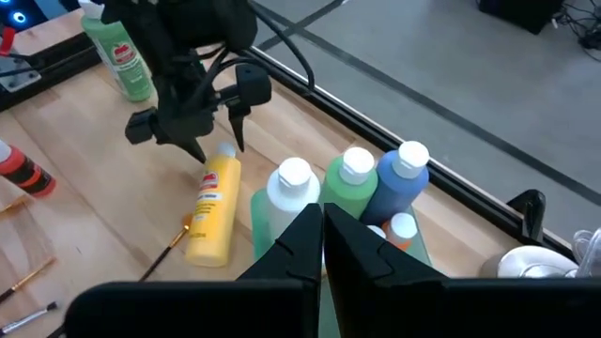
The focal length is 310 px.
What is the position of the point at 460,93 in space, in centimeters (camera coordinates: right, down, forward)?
(96.1, -43.8, 180.3)

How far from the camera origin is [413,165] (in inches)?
10.51

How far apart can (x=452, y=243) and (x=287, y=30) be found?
6.488ft

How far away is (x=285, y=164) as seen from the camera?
0.26 metres

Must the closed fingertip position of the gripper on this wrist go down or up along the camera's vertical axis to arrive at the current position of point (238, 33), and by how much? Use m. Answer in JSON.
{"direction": "up", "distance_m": 0.148}

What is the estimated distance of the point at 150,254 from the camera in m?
0.38

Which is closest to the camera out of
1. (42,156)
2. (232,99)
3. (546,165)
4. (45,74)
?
(232,99)

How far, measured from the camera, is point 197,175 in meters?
0.44

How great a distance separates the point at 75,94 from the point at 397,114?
1507mm

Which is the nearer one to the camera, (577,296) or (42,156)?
(577,296)

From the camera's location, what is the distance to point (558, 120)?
1705mm

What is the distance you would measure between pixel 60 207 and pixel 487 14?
9.210 ft

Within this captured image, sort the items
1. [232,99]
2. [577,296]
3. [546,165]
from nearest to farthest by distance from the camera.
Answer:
[577,296]
[232,99]
[546,165]

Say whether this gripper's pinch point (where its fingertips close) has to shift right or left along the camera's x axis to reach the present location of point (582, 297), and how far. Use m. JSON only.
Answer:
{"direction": "right", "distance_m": 0.022}

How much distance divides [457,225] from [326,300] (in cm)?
20.9

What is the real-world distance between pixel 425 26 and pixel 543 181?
4.270 ft

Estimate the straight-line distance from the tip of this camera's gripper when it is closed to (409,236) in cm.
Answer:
21.9

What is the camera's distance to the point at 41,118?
18.92 inches

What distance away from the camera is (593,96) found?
1.81m

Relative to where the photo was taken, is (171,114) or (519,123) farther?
(519,123)

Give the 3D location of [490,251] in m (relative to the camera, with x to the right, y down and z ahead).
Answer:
(0.252, 0.110, 0.397)

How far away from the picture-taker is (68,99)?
0.51 metres

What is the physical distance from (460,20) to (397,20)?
0.47 meters

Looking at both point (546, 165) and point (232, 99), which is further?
point (546, 165)

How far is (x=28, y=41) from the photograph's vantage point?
571 millimetres

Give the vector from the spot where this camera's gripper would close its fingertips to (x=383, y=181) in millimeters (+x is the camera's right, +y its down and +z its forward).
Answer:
(70, -5, 181)

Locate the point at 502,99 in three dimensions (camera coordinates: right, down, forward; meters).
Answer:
(1.206, -0.402, 1.789)
